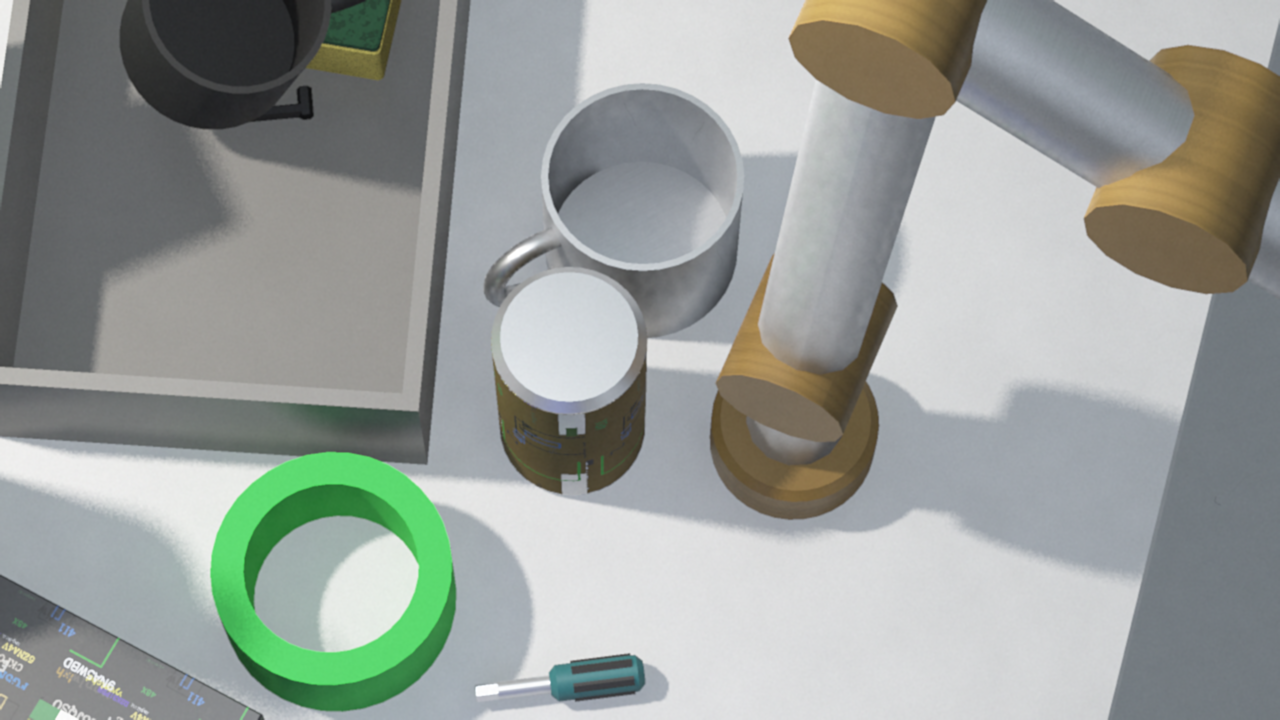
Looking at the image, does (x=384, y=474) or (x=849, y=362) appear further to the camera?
(x=384, y=474)

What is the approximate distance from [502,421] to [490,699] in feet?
0.401

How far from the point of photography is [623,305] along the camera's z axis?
144.3 centimetres

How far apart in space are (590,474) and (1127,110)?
468 millimetres

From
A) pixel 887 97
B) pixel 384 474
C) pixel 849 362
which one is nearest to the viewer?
pixel 887 97

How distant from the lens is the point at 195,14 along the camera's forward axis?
1.558m

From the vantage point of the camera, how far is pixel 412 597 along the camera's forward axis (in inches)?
58.12

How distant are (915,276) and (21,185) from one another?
1.349ft

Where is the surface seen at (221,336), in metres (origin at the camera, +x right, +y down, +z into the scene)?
(-0.192, -0.011, 1.564)

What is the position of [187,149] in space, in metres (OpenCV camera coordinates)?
(-0.211, -0.098, 1.596)

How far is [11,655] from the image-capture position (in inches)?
57.19

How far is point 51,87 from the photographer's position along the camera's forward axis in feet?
5.266

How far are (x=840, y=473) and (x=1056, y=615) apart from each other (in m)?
0.117

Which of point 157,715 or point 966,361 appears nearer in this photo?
point 157,715

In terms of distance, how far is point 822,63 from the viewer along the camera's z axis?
3.602 feet

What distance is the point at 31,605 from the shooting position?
4.791ft

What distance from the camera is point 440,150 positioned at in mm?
1518
